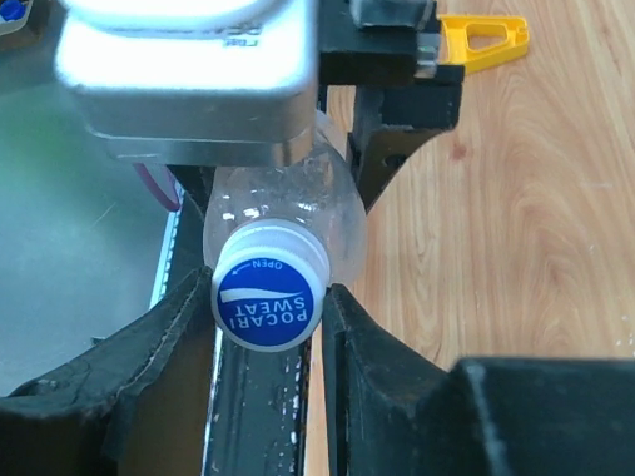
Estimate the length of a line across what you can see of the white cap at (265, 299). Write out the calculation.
Real size ≈ 3.5 cm
Opposite edges: (254, 348), (284, 220)
Size in pixels = √((284 - 254)² + (348 - 220)²) = 131 px
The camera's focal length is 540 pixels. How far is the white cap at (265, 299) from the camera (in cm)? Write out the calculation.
Distance = focal length · real size / size in pixels = 540 · 3.5 / 131 = 14.4 cm
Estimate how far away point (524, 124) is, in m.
0.44
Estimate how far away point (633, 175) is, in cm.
39.7
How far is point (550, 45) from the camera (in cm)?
48.0
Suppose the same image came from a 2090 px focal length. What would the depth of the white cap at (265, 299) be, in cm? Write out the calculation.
Distance = focal length · real size / size in pixels = 2090 · 3.5 / 131 = 55.8 cm
